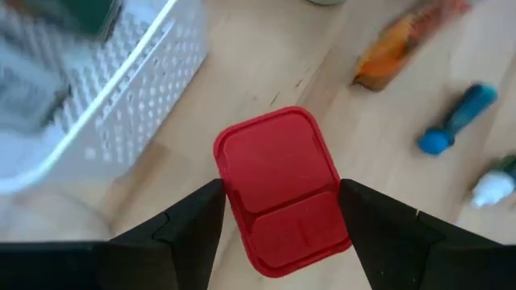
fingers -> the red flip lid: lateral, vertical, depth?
left by 0.1cm; up by 0.2cm; back by 0.1cm
